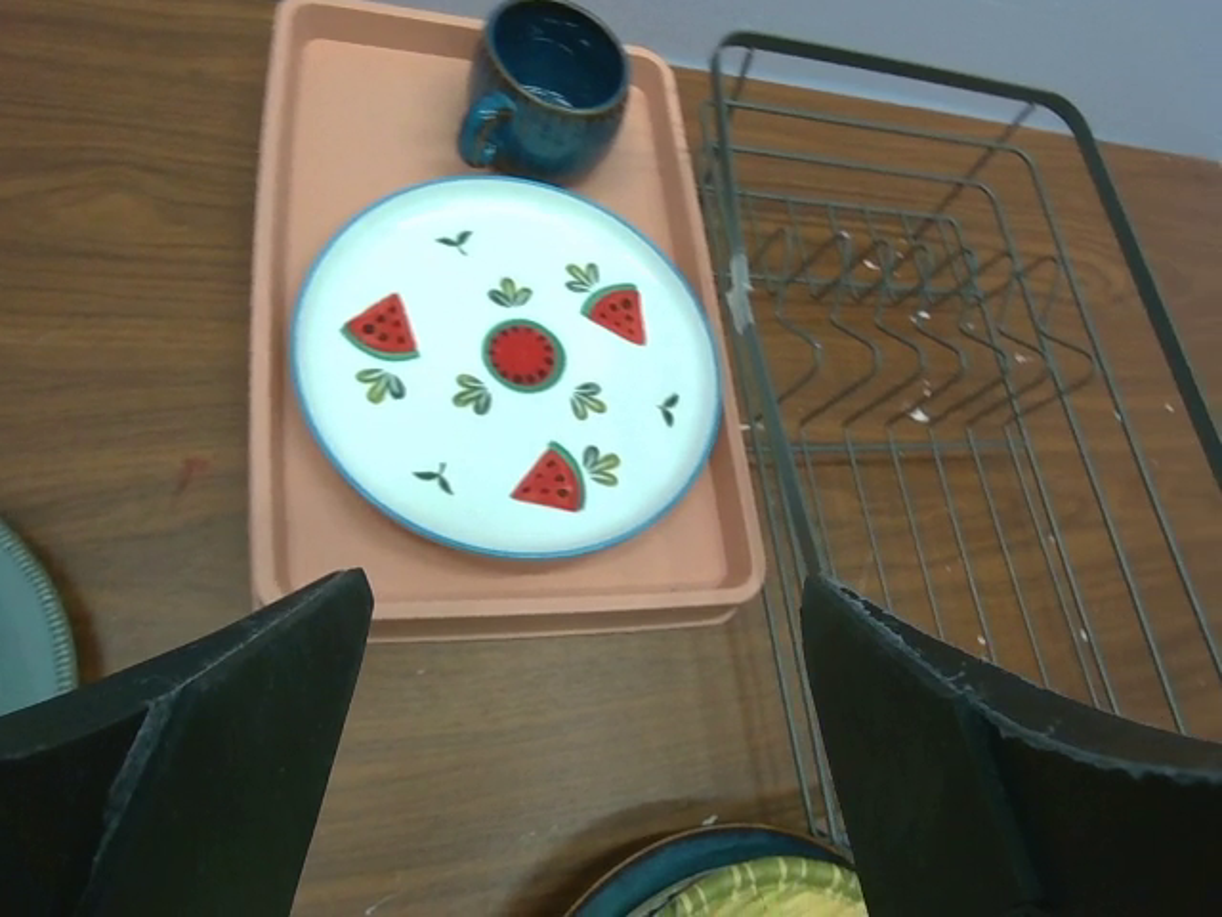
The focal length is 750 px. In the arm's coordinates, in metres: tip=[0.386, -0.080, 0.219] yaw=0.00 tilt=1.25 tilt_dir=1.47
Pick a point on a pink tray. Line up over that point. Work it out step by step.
Pink tray: at (367, 77)
Going straight down, the gripper lands at: (467, 689)
Offset right in the picture ≈ -0.083 m
Offset up in the picture ≈ 0.322 m
Picture right, in the arm's axes = (cos(yaw), sin(yaw)) = (cos(0.00), sin(0.00)) = (1.000, 0.000)
Picture up, in the arm's axes = (-sin(yaw), cos(yaw)) = (0.000, 1.000)
Move = offset right · picture right + offset up · picture up = -0.083 · (1.000, 0.000) + 0.322 · (0.000, 1.000) = (-0.083, 0.322) m
New position = tip + move = (0.386, -0.080) + (-0.083, 0.322) = (0.303, 0.242) m
Length of the move = √((-0.083)² + 0.322²) = 0.333 m
Lined up already (within 0.02 m)? 0.333 ≥ 0.02, so no
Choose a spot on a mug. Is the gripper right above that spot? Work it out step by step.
Mug: at (548, 67)
Going straight down, the gripper lands at: (467, 689)
Offset right in the picture ≈ 0.013 m
Offset up in the picture ≈ 0.328 m
Picture right, in the arm's axes = (cos(yaw), sin(yaw)) = (cos(0.00), sin(0.00)) = (1.000, 0.000)
Picture up, in the arm's axes = (-sin(yaw), cos(yaw)) = (0.000, 1.000)
Move = offset right · picture right + offset up · picture up = 0.013 · (1.000, 0.000) + 0.328 · (0.000, 1.000) = (0.013, 0.328) m
New position = tip + move = (0.386, -0.080) + (0.013, 0.328) = (0.399, 0.248) m
Length of the move = √(0.013² + 0.328²) = 0.328 m
Lined up (within 0.02 m)? 0.328 ≥ 0.02, so no
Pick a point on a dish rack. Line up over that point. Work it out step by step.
Dish rack: at (982, 438)
Going straight down, the gripper lands at: (467, 689)
Offset right in the picture ≈ 0.321 m
Offset up in the picture ≈ 0.167 m
Picture right, in the arm's axes = (cos(yaw), sin(yaw)) = (cos(0.00), sin(0.00)) = (1.000, 0.000)
Picture up, in the arm's axes = (-sin(yaw), cos(yaw)) = (0.000, 1.000)
Move = offset right · picture right + offset up · picture up = 0.321 · (1.000, 0.000) + 0.167 · (0.000, 1.000) = (0.321, 0.167) m
New position = tip + move = (0.386, -0.080) + (0.321, 0.167) = (0.707, 0.087) m
Length of the move = √(0.321² + 0.167²) = 0.362 m
Lined up already (within 0.02 m)? 0.362 ≥ 0.02, so no
